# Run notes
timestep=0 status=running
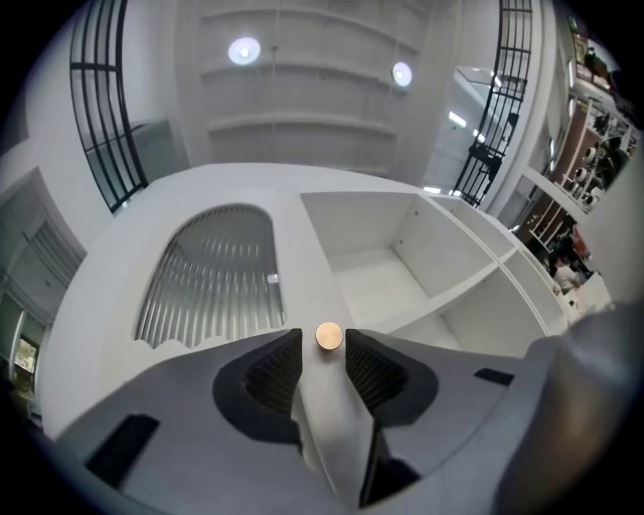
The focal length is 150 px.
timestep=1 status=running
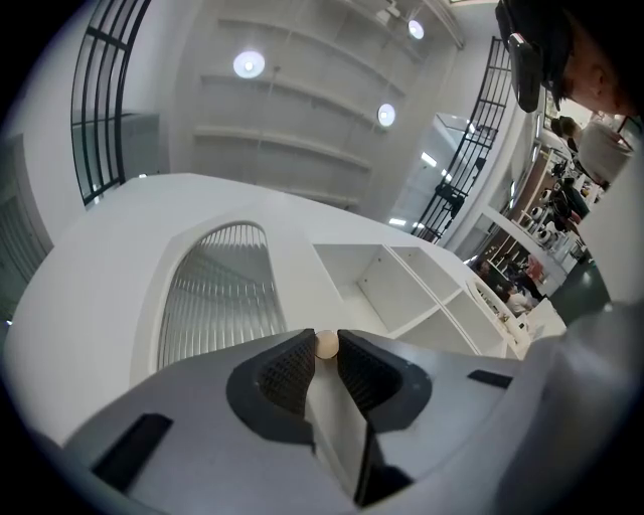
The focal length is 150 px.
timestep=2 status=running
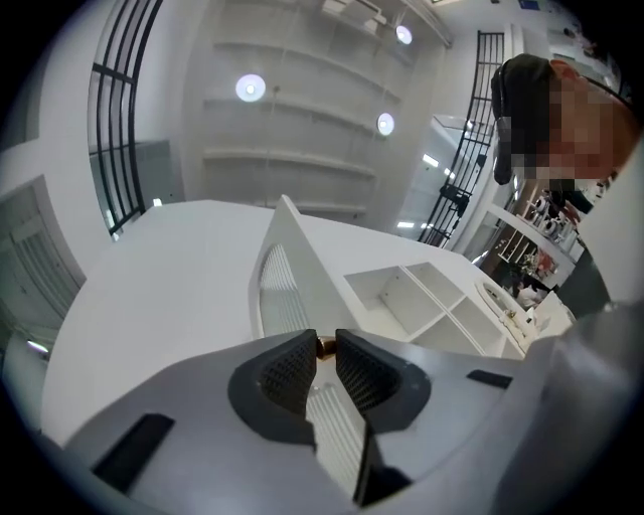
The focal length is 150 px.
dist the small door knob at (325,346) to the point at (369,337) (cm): 3.5
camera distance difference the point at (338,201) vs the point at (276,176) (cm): 111.0
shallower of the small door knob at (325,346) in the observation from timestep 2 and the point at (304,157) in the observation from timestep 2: small door knob at (325,346) in the observation from timestep 2
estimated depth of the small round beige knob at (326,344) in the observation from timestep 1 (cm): 10.7
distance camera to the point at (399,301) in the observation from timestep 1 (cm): 51.7
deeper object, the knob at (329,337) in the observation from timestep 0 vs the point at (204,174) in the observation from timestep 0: point at (204,174) in the observation from timestep 0
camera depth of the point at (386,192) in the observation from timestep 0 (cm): 39.6
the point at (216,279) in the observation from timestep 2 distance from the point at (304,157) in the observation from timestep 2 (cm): 413.6
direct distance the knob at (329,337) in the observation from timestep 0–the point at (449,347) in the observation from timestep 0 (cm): 46.7
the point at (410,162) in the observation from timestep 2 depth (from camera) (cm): 402.3
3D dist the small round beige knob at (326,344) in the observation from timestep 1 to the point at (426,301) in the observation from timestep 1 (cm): 46.0
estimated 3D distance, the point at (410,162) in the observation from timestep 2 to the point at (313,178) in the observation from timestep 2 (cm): 313.5
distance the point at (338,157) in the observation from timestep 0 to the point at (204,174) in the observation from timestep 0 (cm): 383.5
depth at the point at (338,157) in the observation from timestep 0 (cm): 395.5
